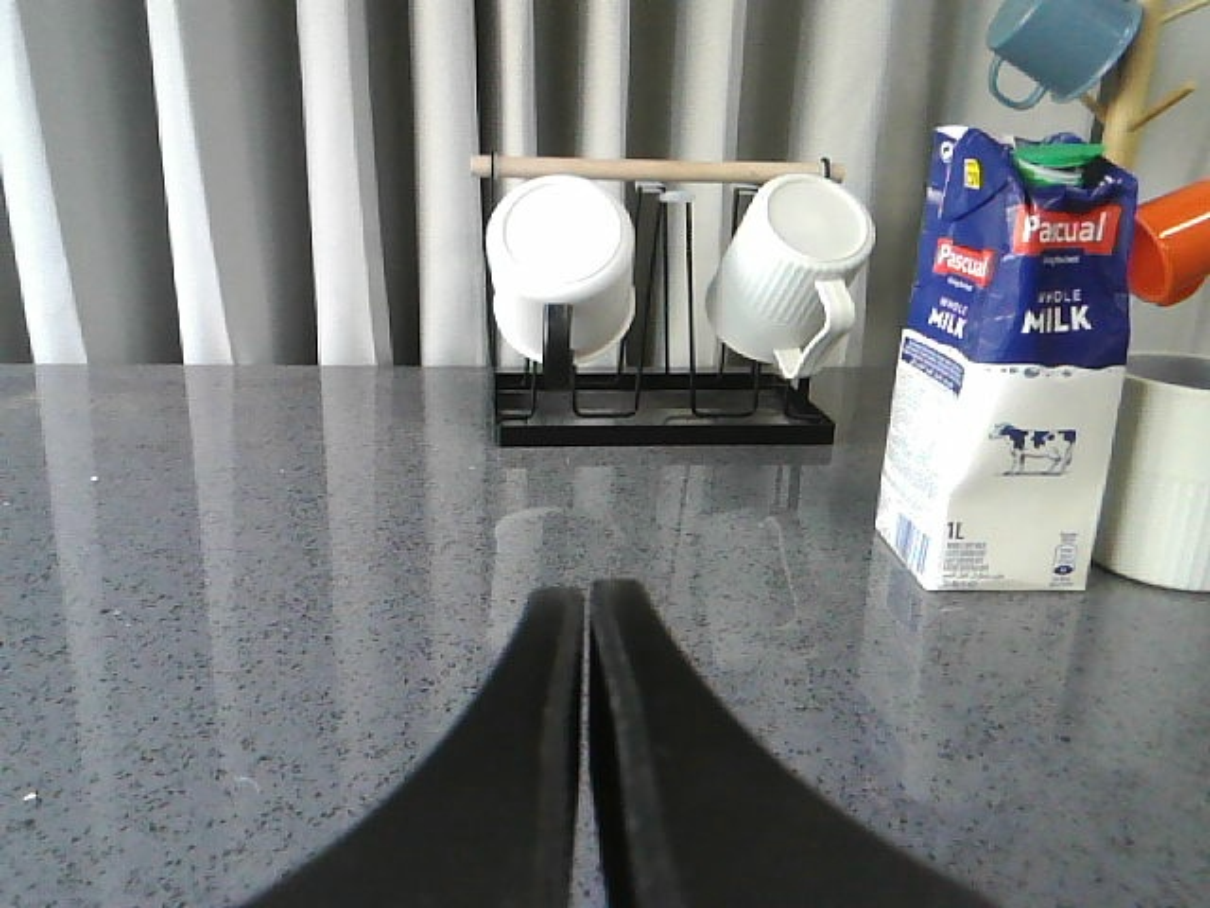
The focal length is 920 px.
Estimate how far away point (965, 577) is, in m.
0.417
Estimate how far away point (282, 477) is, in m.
0.526
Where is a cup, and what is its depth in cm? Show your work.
Location: (779, 303)
Edge pixels: (752, 357), (841, 188)
Apparent size = √((841 - 752)² + (357 - 188)²) = 191 px
True size ≈ 11.6 cm
Distance from the camera = focal length · true size / apparent size = 920 · 11.6 / 191 = 55.9 cm
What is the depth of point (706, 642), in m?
0.376
